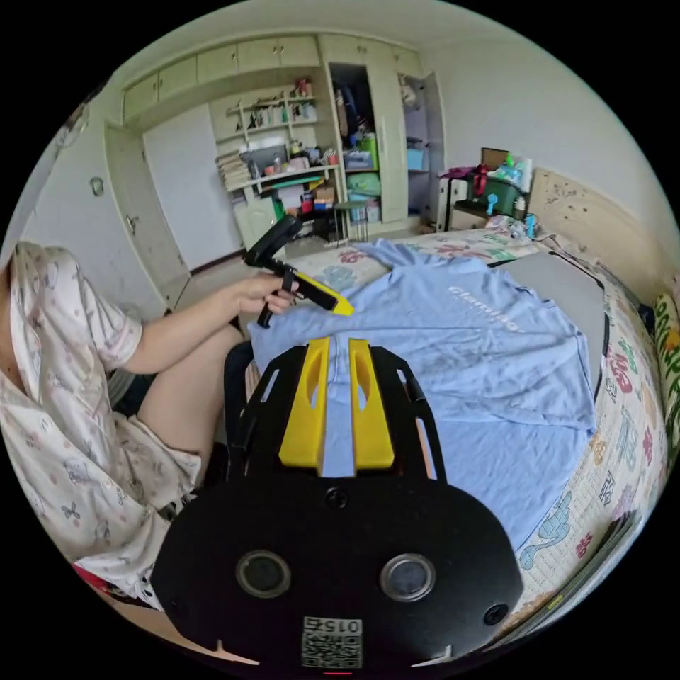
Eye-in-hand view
Prompt: The spot at (x=383, y=173) — depth? Measure in meters. Just the number.
Response: 2.82

Prompt: I'd like the distance from the camera to the spot at (x=349, y=195). Measure in meters. Just the number.
Response: 3.15

Prompt: Looking at this photo, what's the depth of the spot at (x=378, y=183)? Measure in meters. Just the number.
Response: 3.00

